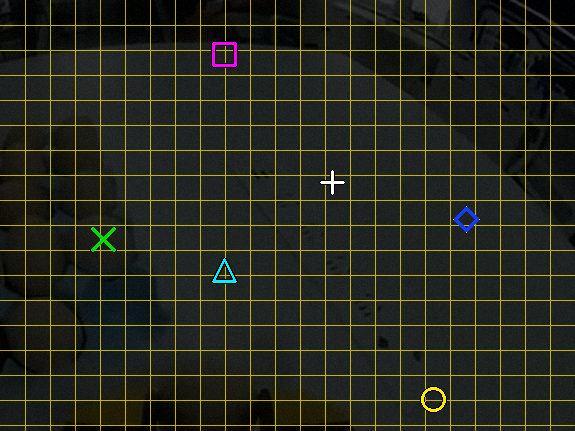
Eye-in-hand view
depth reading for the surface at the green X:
177 mm.
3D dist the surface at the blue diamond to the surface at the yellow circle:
282 mm.
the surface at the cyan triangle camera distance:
248 mm.
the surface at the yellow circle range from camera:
216 mm.
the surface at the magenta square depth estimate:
667 mm.
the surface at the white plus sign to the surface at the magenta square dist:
450 mm.
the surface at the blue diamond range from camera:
430 mm.
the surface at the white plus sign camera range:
385 mm.
